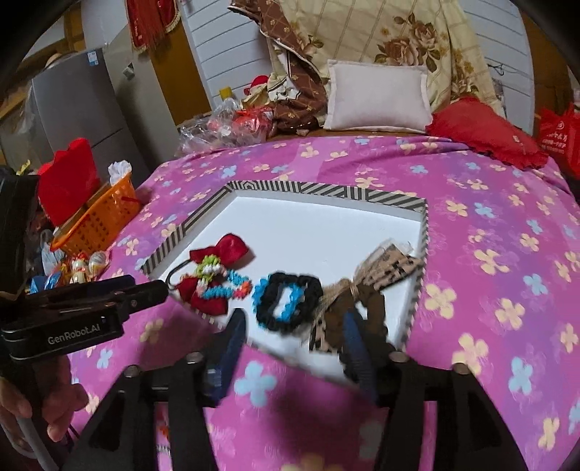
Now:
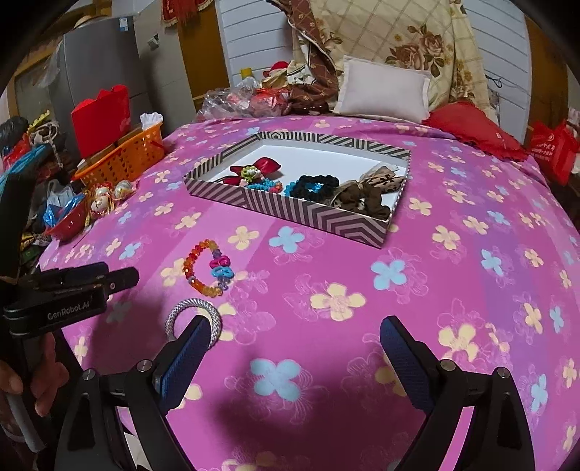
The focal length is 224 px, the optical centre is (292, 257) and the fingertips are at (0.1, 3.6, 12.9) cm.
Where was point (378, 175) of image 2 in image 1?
[382, 266]
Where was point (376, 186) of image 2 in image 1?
[379, 286]
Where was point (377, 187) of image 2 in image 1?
[380, 289]
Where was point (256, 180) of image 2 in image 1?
[217, 279]
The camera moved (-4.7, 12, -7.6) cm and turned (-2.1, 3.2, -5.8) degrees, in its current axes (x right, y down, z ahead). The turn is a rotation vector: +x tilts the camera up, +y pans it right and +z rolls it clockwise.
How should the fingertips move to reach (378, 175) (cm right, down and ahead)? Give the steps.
Same point in image 1: (382, 266)
Lens distortion: too large to triangulate
Depth by eye ≈ 27.5 cm
Right of the camera ≈ 11.8 cm
Down from the camera ≈ -11.1 cm
Offset = (right, down, depth) − fingertips = (11.8, -11.1, 27.5) − (0.1, 3.6, 12.9) = (11.7, -14.7, 14.6) cm
Between the fingers? no
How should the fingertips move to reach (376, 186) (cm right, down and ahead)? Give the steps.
Same point in image 1: (379, 286)
Lens distortion: too large to triangulate
Depth by eye ≈ 27.4 cm
Right of the camera ≈ 11.3 cm
Down from the camera ≈ -9.5 cm
Offset = (right, down, depth) − fingertips = (11.3, -9.5, 27.4) − (0.1, 3.6, 12.9) = (11.2, -13.1, 14.5) cm
Between the fingers? no
